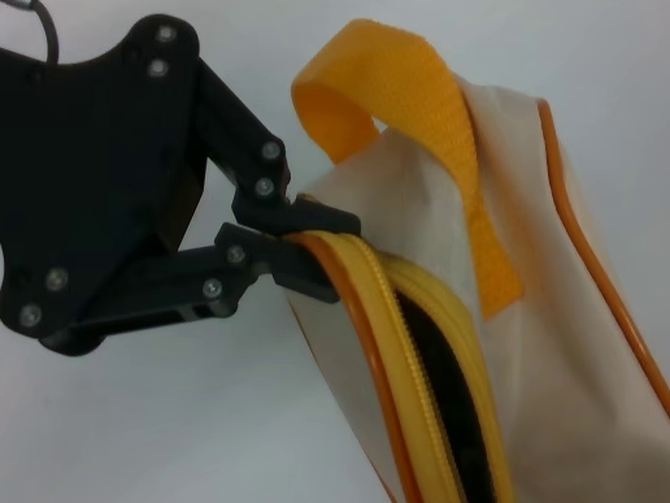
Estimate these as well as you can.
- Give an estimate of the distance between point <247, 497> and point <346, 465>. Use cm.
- 4.4 centimetres
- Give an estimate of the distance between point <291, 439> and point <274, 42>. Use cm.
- 19.1 centimetres
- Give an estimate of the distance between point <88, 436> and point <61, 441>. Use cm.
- 1.2 centimetres
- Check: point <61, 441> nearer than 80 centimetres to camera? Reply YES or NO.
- YES
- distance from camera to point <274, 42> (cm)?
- 39.1 centimetres
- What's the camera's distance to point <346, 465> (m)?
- 0.332 metres
